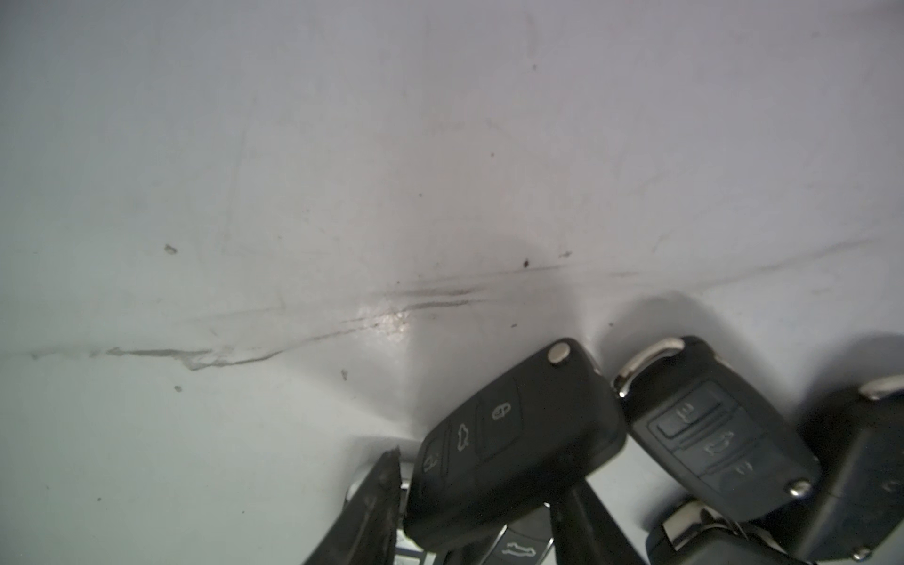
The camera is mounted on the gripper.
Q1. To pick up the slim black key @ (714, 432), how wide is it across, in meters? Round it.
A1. 0.03

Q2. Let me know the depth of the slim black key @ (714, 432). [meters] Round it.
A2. 0.09

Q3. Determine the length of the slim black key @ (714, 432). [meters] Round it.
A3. 0.07

